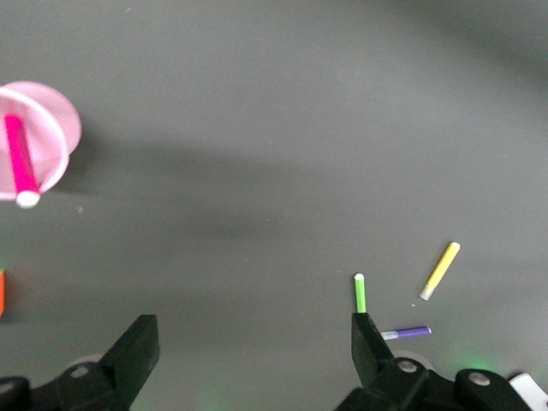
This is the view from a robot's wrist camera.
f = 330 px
What's the offset between my fingertips and the pink marker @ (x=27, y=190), per axis of my own frame? -> 191 millimeters to the left, then 68 millimeters up, then 107 millimeters forward
